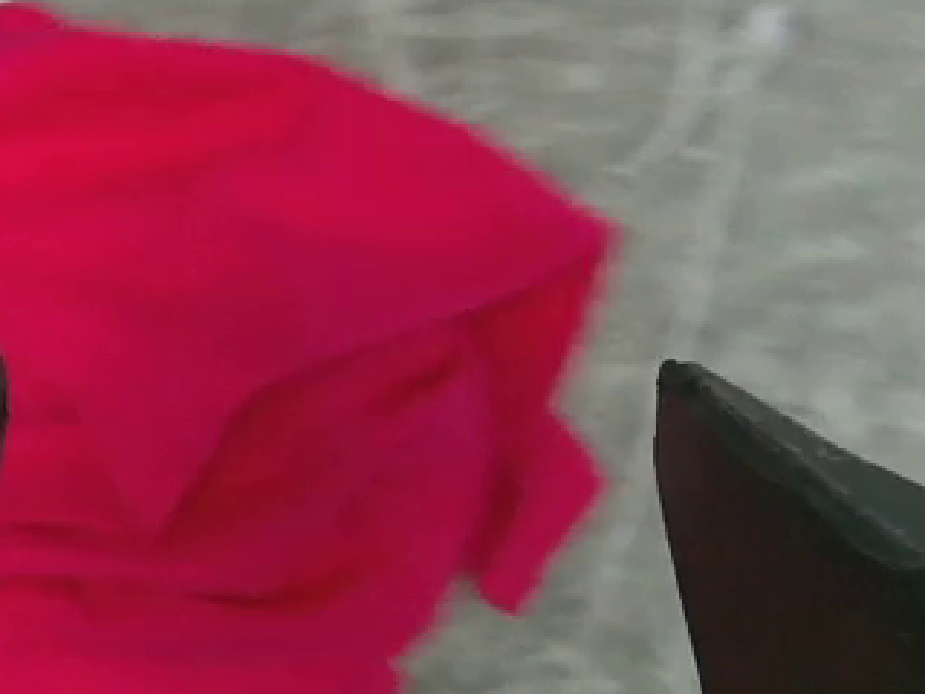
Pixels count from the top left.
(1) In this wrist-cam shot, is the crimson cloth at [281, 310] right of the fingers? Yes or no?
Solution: no
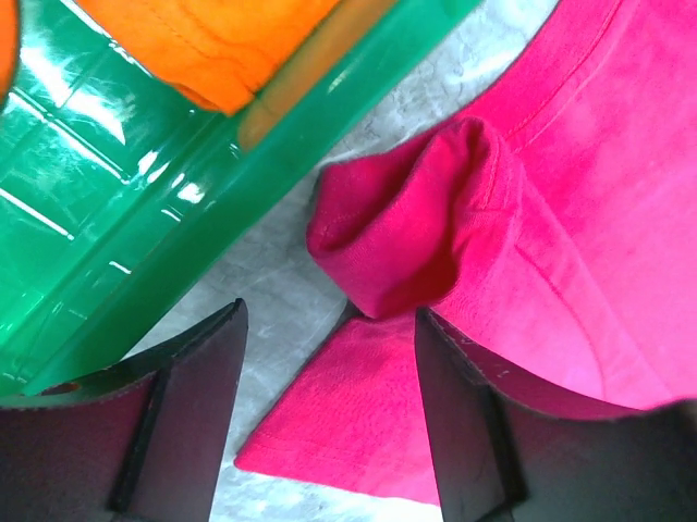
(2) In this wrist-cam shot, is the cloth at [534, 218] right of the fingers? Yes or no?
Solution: yes
